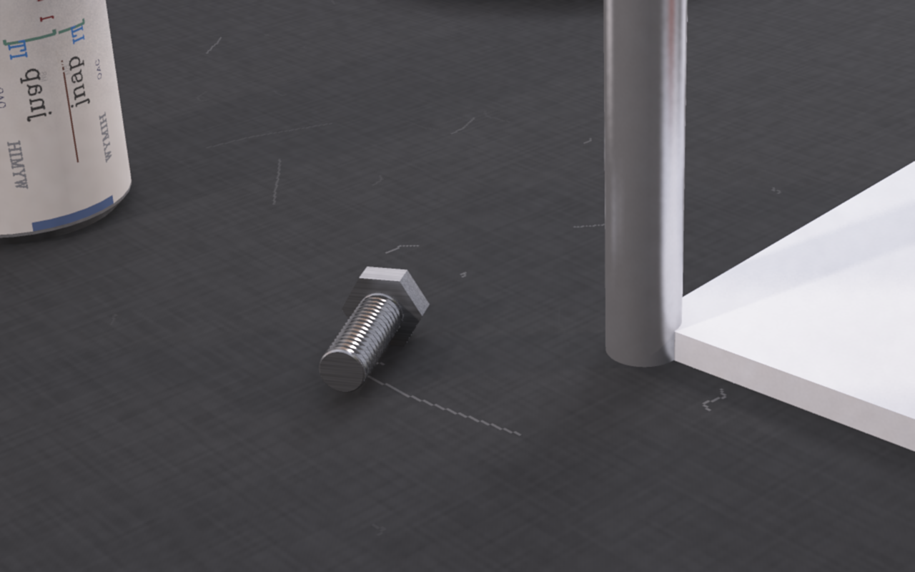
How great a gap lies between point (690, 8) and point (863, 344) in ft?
0.995

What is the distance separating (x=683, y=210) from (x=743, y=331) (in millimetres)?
35

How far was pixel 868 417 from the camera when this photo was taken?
37.4cm

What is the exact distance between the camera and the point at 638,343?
406 mm

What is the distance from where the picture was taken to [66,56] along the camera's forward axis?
0.475 meters

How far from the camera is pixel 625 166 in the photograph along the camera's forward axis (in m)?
0.386

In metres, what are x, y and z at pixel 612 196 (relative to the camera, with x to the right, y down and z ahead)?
(0.037, -0.021, 0.393)

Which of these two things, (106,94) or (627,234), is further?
(106,94)

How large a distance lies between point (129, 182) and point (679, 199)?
199 millimetres

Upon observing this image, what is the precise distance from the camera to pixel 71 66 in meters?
0.477

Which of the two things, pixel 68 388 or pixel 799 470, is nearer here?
pixel 799 470

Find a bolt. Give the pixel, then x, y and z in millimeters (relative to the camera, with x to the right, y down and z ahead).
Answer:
(372, 325), at (-21, 10, 405)

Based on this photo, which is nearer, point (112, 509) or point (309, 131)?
point (112, 509)

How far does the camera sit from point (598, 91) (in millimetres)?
589

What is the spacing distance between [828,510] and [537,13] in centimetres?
36.6

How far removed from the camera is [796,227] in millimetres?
478

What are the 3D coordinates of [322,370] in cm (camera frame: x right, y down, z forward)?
(-3.2, 2.0, 39.5)

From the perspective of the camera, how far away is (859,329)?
404mm
